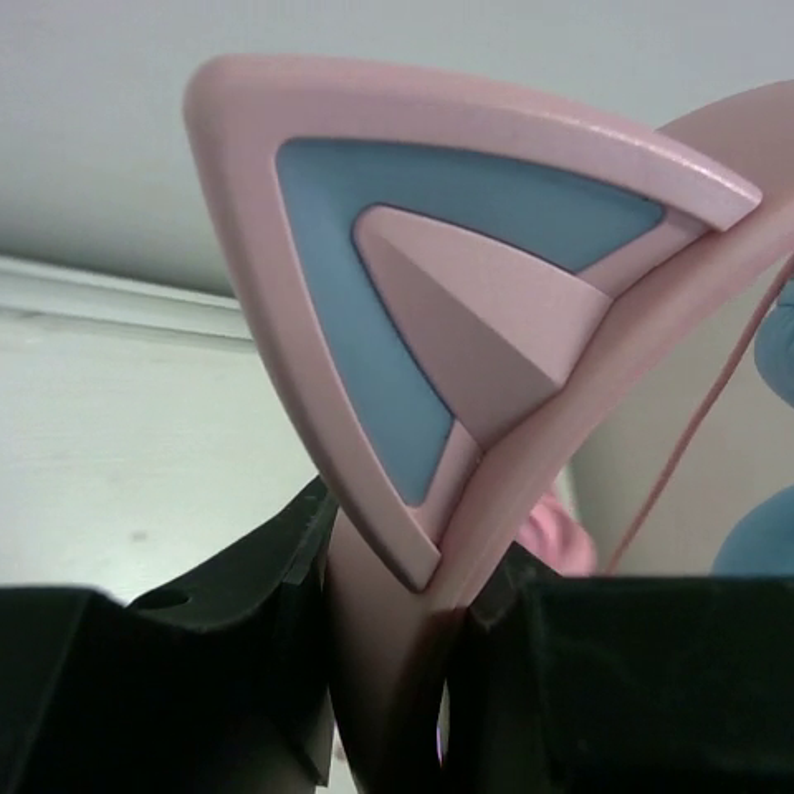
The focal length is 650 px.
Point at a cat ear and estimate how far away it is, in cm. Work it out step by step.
Pixel: (434, 235)
Edges: (210, 65), (567, 375)
Apparent size = √((567 − 210)² + (375 − 65)²) = 473 px
Physical size ≈ 4.3 cm
Depth = focal length × physical size ÷ apparent size = 650 × 4.3 ÷ 473 = 5.9 cm
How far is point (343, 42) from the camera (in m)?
0.386
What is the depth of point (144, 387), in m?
0.533
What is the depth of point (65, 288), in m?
0.523
